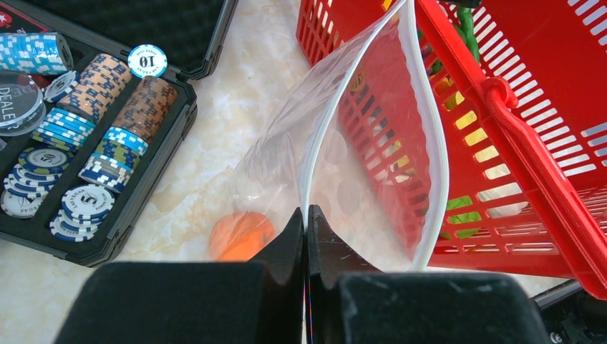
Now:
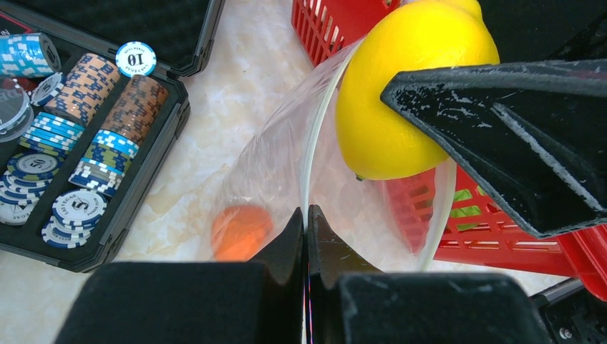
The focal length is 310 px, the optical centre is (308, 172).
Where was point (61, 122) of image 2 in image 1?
[73, 118]
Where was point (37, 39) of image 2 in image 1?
[54, 38]
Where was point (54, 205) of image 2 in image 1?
[64, 198]
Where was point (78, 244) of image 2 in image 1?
[85, 238]
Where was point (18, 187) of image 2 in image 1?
[28, 180]
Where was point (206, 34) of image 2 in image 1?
[216, 40]
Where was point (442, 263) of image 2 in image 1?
[442, 268]
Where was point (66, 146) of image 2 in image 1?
[77, 142]
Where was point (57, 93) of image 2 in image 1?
[71, 90]
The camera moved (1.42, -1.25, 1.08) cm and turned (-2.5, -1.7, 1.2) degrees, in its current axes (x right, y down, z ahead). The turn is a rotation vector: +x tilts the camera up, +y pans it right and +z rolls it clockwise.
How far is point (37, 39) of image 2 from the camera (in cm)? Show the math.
Match in image 1: (54, 38)
Lens distortion: small
Without the rotation = (54, 38) rotated by (2.5, 1.7, -1.2) degrees = (61, 30)
Disparity in x = 61 - 37 = 24 px
Pixels from centre = 61 - 308 = -247 px
Depth = (focal length × move right - pixels from centre × move ahead) / disparity = (310 × 1.42 - (-247) × 1.08) / 24 = (440.2 - (-266.76)) / 24 = 706.96 / 24 = 29.5 cm
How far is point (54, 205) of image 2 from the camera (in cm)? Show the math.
Match in image 1: (64, 198)
Lens distortion: small
Without the rotation = (64, 198) rotated by (2.5, 1.7, -1.2) degrees = (80, 189)
Disparity in x = 80 - 54 = 26 px
Pixels from centre = 80 - 308 = -228 px
Depth = (focal length × move right - pixels from centre × move ahead) / disparity = (310 × 1.42 - (-228) × 1.08) / 26 = (440.2 - (-246.24)) / 26 = 686.44 / 26 = 26.4 cm
